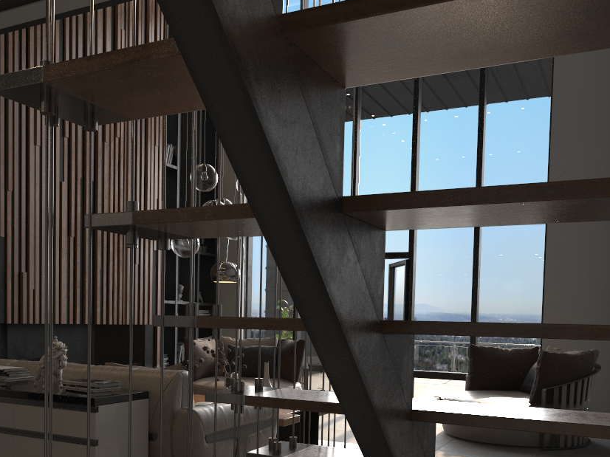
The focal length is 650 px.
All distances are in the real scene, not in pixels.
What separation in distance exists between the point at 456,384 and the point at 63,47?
606 cm

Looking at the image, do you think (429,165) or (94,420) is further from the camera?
(429,165)

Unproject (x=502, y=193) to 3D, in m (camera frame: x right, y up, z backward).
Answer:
(0.32, 0.05, -1.08)

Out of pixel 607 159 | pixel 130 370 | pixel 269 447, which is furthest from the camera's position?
pixel 607 159

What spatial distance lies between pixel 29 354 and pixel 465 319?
5.33 m

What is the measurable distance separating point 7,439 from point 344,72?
9.92 ft

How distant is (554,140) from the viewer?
8.00 meters

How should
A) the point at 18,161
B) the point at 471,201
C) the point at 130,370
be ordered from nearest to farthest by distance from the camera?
1. the point at 471,201
2. the point at 130,370
3. the point at 18,161

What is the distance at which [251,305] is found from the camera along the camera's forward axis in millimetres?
9836

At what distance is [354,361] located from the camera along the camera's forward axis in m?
1.24

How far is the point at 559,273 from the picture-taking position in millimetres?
7727

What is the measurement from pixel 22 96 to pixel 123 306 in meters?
6.76

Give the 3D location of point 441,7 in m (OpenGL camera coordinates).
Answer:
(0.18, 0.29, -0.93)

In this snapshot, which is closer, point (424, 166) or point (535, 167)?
point (535, 167)

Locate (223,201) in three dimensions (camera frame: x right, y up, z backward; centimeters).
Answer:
(-73, 23, -596)

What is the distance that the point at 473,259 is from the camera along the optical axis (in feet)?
27.4

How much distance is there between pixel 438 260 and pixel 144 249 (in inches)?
150

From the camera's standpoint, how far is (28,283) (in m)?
6.55

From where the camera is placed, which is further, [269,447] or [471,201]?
[269,447]

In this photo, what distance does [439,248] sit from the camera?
8683 mm

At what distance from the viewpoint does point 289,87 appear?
3.39 ft

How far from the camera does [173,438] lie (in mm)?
3330

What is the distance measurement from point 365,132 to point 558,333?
8.30 meters
